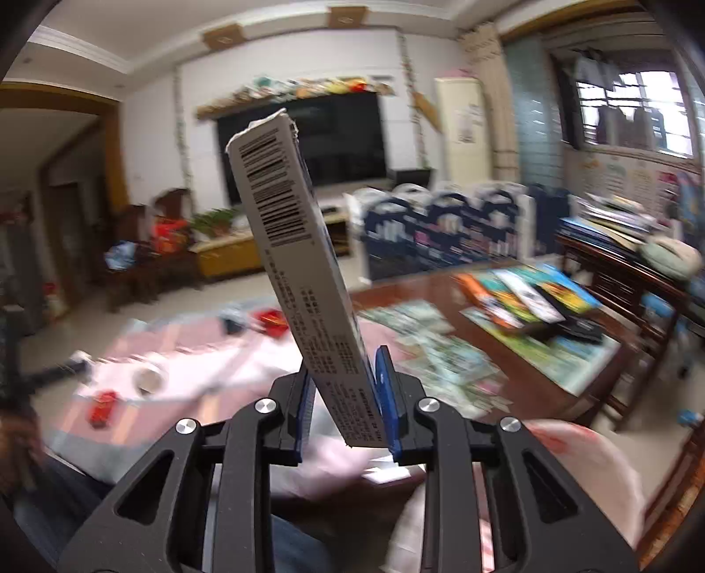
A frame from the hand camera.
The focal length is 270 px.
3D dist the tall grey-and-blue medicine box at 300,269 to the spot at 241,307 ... 0.67 m
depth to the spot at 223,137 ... 2.21 m
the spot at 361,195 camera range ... 2.15 m
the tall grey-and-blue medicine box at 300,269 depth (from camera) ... 0.08 m
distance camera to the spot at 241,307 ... 0.69 m
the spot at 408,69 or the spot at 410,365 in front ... the spot at 410,365
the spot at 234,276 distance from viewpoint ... 2.45 m
